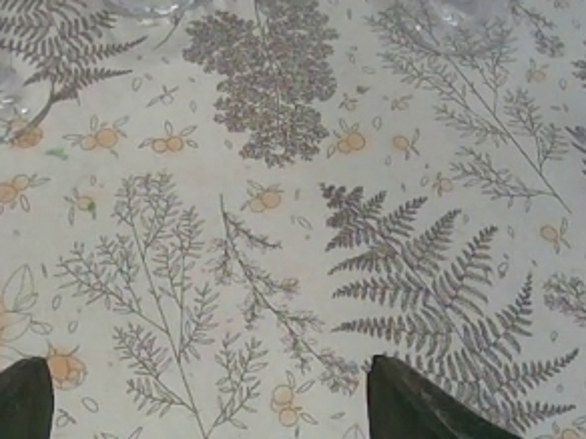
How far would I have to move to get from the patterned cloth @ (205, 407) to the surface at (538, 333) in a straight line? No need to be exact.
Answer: 158 mm.
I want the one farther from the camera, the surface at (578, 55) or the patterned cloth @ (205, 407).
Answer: The surface at (578, 55).
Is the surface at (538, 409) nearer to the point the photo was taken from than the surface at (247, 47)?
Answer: Yes.
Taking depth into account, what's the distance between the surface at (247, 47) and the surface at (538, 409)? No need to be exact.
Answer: 252 mm.
